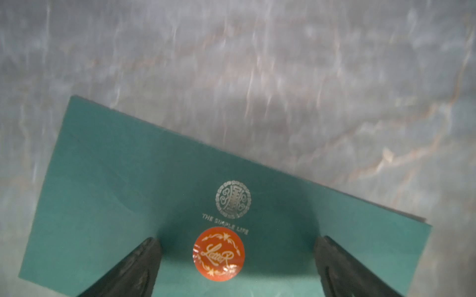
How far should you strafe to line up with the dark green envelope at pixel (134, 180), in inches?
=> Roughly 2.3 inches to the left for the dark green envelope at pixel (134, 180).
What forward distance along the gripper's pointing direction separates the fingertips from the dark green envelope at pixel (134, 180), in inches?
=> I'd say 0.6 inches.
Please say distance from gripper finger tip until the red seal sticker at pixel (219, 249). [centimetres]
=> Distance is 1.1 centimetres.
